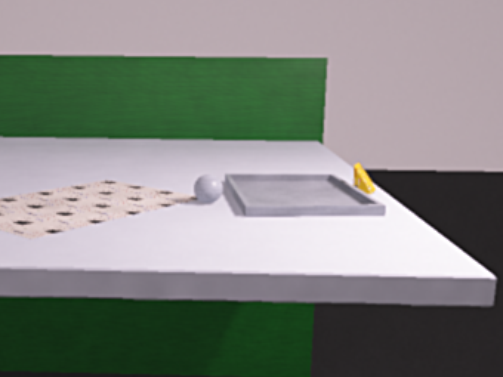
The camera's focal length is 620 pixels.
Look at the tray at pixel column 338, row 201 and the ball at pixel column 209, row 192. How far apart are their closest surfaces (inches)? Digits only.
0.8

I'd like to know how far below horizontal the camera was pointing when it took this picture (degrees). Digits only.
11

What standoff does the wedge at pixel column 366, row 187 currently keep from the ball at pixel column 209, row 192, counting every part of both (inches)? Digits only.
8.4

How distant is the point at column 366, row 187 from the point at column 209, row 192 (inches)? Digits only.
10.0

